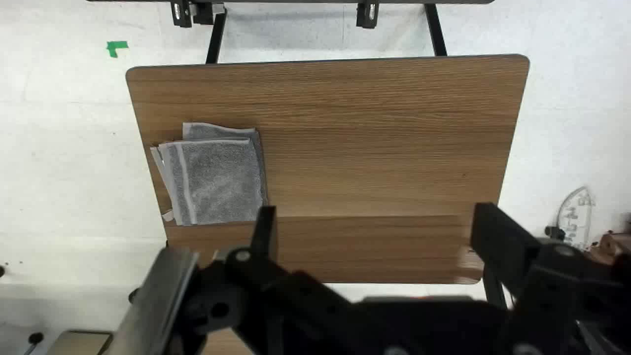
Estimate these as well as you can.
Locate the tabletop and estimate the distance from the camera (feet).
(x=384, y=138), 2 feet
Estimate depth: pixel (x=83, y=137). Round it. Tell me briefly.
Looks like 4 feet.
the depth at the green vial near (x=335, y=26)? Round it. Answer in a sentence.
I'd need a view that shows the green vial, and this one doesn't.
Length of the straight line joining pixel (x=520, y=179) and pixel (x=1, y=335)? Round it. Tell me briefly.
Around 9 feet.
